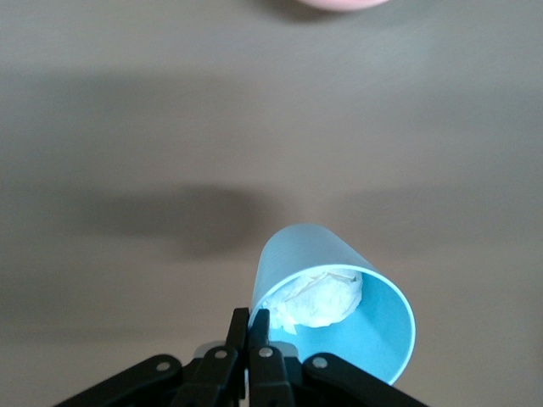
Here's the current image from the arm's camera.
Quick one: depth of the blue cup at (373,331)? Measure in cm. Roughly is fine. 18 centimeters
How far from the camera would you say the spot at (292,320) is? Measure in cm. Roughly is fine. 19 centimeters
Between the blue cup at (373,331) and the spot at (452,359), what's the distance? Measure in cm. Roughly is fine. 30 centimeters
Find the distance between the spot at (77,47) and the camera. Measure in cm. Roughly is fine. 24 centimeters
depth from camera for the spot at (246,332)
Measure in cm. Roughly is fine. 13 centimeters
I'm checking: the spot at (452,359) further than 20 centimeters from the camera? yes
